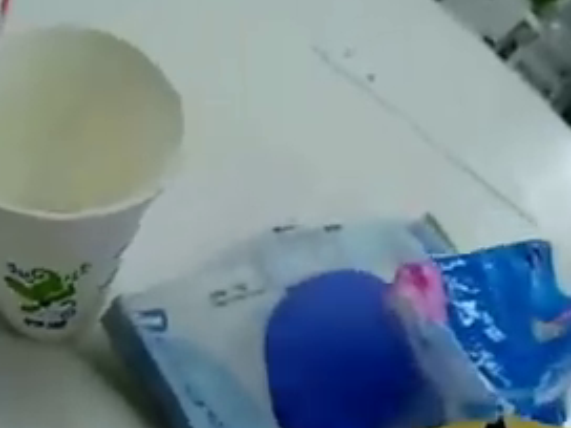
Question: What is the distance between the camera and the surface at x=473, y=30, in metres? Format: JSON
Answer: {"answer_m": 2.743}

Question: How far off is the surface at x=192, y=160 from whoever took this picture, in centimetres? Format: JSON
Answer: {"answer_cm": 23.3}

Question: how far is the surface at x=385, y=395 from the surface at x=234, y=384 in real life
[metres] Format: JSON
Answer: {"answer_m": 0.071}

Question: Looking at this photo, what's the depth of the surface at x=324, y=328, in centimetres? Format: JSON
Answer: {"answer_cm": 19.3}

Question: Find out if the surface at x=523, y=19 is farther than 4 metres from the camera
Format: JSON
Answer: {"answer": false}

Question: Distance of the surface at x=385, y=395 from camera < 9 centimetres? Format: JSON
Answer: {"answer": false}

